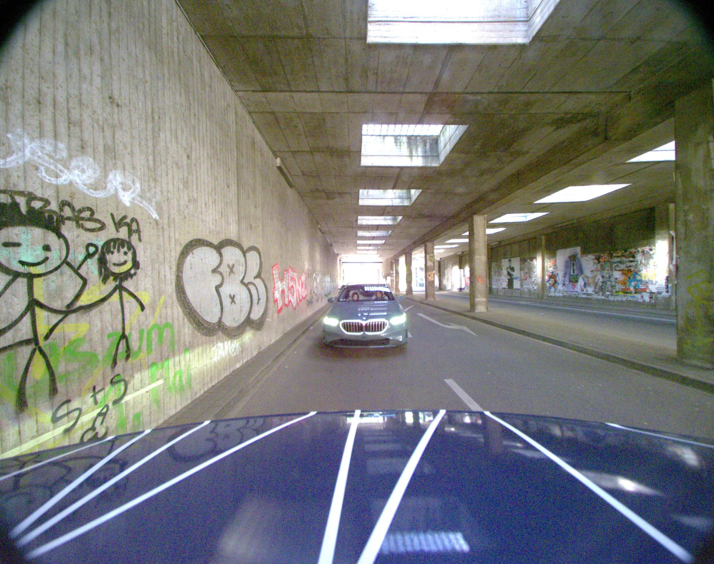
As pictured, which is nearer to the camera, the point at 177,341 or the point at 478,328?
the point at 177,341

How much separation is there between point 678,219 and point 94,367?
741 cm

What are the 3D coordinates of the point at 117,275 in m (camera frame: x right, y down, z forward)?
(-2.16, -0.08, 2.24)

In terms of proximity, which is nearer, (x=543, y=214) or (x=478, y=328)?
(x=478, y=328)

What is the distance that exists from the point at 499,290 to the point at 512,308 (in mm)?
11052

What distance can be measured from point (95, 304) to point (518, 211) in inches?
570

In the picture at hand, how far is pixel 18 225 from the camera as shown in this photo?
160 centimetres

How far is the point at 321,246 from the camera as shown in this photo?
1579 cm

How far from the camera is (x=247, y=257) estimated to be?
16.2 ft

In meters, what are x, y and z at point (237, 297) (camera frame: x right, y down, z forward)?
(-2.17, 0.22, 4.50)

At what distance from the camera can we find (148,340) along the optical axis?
101 inches

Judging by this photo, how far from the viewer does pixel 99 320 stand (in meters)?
2.08

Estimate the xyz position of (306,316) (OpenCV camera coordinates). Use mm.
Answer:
(-2201, 1339, 10664)

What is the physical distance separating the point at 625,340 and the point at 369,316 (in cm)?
653

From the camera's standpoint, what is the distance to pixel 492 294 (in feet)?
80.7

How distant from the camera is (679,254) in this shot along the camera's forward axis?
383 centimetres

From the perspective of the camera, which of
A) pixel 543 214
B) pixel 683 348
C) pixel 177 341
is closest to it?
pixel 177 341

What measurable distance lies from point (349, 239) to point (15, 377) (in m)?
18.2

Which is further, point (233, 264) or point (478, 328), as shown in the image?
point (478, 328)

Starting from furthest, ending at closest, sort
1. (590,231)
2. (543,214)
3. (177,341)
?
(590,231) > (543,214) > (177,341)

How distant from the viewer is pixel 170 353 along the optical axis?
9.41 ft

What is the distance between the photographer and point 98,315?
6.81 feet

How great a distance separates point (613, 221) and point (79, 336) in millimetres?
19243
